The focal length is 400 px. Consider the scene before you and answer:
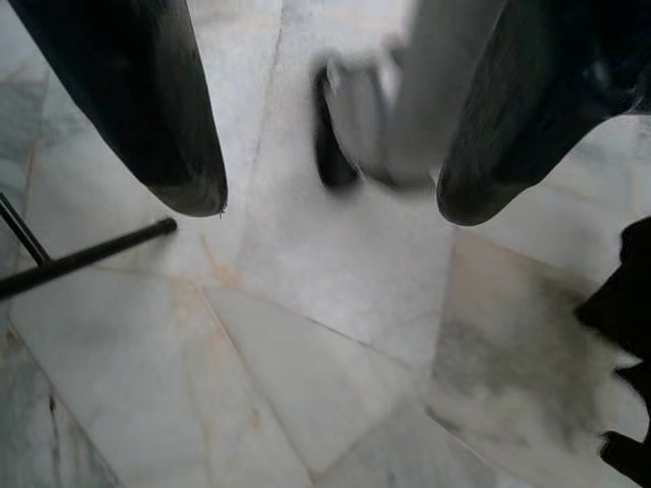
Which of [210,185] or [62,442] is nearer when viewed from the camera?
[210,185]

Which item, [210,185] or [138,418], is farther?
[138,418]

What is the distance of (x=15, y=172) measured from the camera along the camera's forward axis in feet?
1.859

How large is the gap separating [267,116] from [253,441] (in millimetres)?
481

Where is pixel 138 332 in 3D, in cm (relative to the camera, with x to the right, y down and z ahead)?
(-27.0, 12.0, 58.9)

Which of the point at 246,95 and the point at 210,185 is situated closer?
the point at 210,185

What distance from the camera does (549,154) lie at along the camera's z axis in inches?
2.74

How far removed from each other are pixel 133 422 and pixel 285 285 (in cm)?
29.8

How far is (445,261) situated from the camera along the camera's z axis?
63.1 cm

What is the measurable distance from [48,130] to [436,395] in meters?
0.688

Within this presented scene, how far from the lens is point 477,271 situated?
2.083ft

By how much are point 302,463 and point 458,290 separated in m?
0.354

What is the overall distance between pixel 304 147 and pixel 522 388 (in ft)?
1.655

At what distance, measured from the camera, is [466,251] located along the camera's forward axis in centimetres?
63.4

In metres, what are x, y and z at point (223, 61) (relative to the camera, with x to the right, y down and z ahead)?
(-0.147, -0.270, 0.584)

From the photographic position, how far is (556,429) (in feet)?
2.125

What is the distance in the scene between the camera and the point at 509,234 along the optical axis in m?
0.639

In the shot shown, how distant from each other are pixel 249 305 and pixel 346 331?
0.150 meters

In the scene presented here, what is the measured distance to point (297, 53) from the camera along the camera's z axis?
592mm

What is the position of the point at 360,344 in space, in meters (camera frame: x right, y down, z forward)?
(0.052, 0.142, 0.620)

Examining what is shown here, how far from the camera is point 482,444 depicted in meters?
0.638
